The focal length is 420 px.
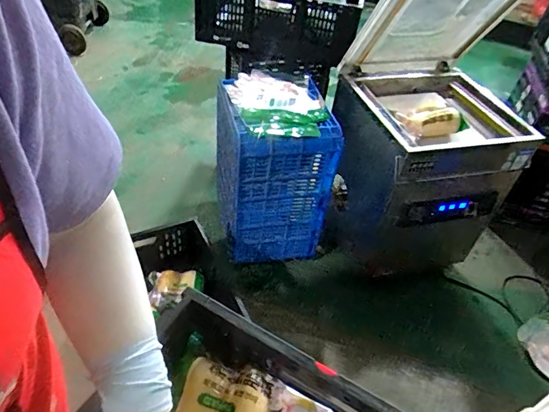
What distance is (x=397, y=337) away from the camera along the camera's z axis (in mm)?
1634

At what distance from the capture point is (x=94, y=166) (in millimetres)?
326

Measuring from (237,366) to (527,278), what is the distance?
1668mm

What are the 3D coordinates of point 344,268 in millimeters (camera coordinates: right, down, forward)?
(281, 252, 1717)

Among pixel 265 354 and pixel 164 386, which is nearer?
pixel 164 386

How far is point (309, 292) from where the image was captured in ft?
5.512

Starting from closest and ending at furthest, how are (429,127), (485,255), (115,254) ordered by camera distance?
(115,254)
(429,127)
(485,255)

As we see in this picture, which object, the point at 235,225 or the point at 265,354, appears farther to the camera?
the point at 235,225

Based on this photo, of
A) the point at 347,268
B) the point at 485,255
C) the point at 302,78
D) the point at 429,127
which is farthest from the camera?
the point at 485,255

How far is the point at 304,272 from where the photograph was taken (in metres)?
1.692

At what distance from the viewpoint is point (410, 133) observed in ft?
4.134

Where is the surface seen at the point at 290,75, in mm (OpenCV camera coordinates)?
(58, -469, 1527)

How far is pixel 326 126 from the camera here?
4.174ft

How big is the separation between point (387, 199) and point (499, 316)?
0.600 meters

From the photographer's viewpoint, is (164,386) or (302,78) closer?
(164,386)

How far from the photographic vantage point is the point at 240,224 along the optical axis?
145.2 centimetres

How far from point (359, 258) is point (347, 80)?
0.701 meters

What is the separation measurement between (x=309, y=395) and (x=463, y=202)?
1097 mm

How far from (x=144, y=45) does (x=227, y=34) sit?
1257mm

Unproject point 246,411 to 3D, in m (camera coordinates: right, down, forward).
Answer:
(-0.033, 0.244, 0.502)

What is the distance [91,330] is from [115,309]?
0.027 m

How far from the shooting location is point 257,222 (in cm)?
144.7

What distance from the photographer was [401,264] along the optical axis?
1.650 meters
